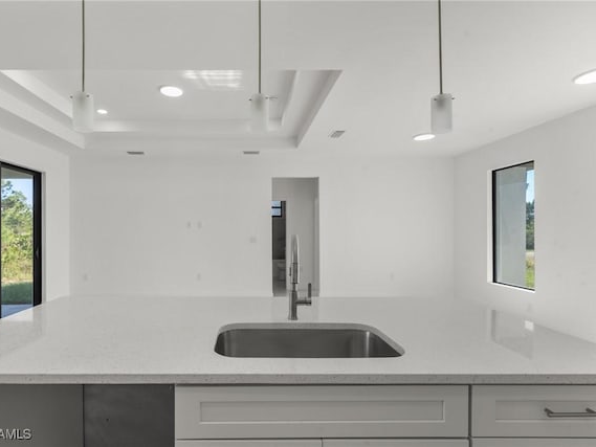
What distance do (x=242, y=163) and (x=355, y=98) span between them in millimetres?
3044

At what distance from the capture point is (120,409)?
1420 mm

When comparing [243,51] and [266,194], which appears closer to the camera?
[243,51]

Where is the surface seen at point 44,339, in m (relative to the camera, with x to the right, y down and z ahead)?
(-0.83, 0.38, 1.25)

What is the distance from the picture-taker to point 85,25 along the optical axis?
190cm

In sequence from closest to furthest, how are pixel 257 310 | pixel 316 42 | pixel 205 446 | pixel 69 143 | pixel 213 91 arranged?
pixel 205 446 → pixel 257 310 → pixel 316 42 → pixel 213 91 → pixel 69 143

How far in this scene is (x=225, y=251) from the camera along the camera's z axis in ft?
19.3

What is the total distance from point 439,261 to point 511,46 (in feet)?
13.9

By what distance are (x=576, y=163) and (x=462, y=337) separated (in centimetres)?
316

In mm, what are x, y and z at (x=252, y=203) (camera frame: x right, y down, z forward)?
(-692, -305, 5900)

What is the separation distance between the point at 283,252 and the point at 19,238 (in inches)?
240

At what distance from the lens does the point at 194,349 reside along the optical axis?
3.78ft

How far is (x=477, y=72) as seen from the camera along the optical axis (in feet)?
8.54

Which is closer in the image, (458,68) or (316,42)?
(316,42)

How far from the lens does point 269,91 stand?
368 centimetres

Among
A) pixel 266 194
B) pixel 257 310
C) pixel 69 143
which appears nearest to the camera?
pixel 257 310

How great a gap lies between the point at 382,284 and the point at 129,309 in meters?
4.72

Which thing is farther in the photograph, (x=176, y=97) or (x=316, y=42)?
(x=176, y=97)

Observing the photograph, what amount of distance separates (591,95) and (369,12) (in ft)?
7.72

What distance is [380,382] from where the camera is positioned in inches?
38.3

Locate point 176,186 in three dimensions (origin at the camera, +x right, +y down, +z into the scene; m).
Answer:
(-1.84, -0.56, 5.82)

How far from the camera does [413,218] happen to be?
6.00m

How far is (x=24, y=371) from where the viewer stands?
0.97 meters
